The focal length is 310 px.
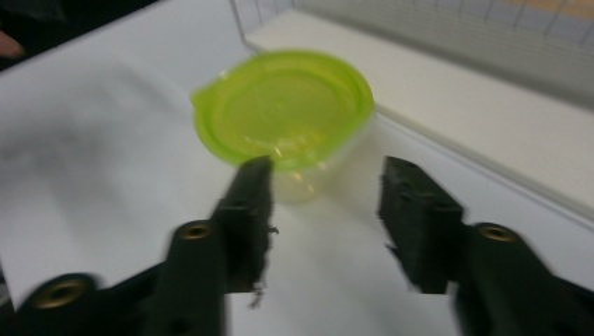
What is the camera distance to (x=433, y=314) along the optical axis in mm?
159

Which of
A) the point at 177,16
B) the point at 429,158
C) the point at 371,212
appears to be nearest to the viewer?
the point at 371,212

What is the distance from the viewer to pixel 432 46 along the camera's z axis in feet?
0.90

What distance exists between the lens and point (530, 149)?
0.20 meters

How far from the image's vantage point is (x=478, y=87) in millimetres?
236

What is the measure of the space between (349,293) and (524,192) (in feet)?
0.42

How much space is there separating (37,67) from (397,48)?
427mm

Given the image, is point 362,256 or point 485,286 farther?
point 362,256

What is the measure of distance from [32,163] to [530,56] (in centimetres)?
43.8

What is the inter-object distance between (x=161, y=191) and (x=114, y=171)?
5.4cm

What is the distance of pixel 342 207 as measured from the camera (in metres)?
0.20

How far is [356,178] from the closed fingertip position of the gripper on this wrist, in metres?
0.11

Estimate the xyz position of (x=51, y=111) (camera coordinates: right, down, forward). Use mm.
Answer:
(-256, -59, 316)

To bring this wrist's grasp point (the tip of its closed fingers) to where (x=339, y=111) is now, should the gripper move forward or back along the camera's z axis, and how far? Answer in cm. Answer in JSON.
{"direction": "forward", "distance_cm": 6.7}

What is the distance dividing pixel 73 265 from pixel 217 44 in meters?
0.27

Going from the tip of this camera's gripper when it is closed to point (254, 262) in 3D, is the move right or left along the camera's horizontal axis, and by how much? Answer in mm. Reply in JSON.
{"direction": "left", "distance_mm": 19}

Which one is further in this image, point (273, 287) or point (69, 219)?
point (69, 219)

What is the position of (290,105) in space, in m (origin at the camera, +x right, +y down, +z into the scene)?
(-0.004, -0.039, 0.190)

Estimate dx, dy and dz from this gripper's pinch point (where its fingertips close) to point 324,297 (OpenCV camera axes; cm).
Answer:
(0.7, 6.7, 5.9)

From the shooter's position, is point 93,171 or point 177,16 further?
point 177,16

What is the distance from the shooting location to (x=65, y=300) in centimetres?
5.4

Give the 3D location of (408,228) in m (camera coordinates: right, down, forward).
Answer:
(0.029, 0.016, 0.080)

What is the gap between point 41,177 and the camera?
0.846 ft

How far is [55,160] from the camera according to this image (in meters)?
0.27

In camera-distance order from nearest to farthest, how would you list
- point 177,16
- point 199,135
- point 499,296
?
1. point 499,296
2. point 199,135
3. point 177,16

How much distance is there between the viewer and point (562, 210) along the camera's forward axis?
18.1 cm

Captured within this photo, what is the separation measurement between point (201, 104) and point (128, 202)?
103mm
